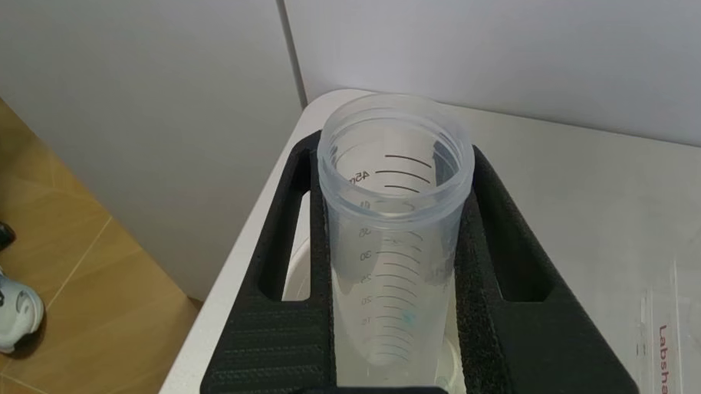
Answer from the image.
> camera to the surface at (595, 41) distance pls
Around 247 millimetres.
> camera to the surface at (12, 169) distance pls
Around 1409 millimetres.
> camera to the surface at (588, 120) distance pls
Around 292 millimetres.
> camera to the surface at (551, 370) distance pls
Around 68 millimetres.
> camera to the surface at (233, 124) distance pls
Around 443 millimetres.
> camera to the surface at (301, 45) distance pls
Around 317 millimetres.
